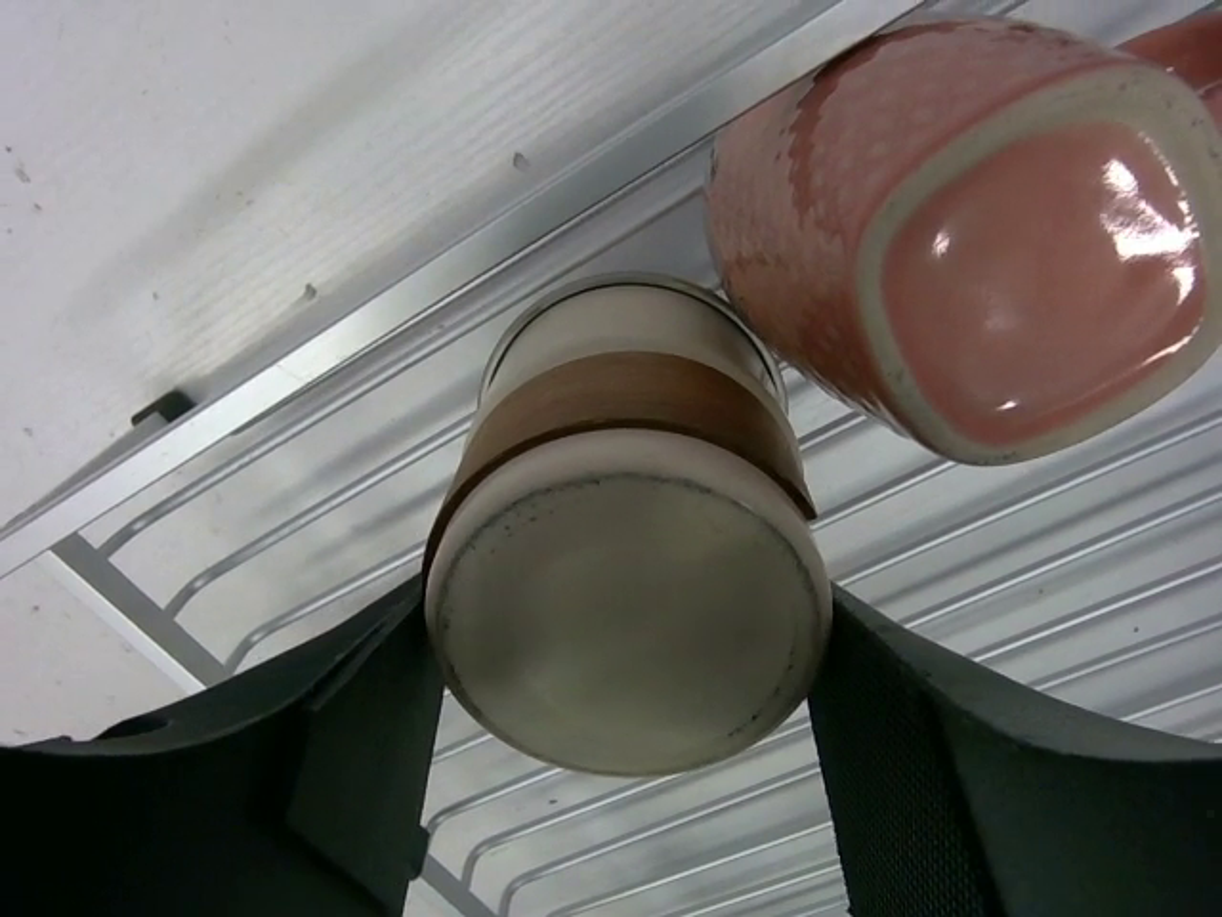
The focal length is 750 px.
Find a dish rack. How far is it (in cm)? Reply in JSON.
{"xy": [1066, 568], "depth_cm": 26.7}
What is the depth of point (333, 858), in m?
0.092
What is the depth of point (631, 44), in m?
0.191
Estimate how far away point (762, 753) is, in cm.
31.4
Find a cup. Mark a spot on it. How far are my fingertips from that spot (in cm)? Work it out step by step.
Where the fingertips would meet: pixel (619, 561), depth ≈ 14.9 cm
Cup: pixel (631, 593), depth ≈ 11.4 cm
Forward = object depth - fingertip depth = 11.4 - 14.9 = -3.5 cm
Right of the fingertips ≈ 0.2 cm
Down from the fingertips ≈ 0.1 cm
Distance = sqrt(forward^2 + right^2 + down^2) = sqrt((-3.5)^2 + 0.2^2 + 0.1^2) = 3.5 cm
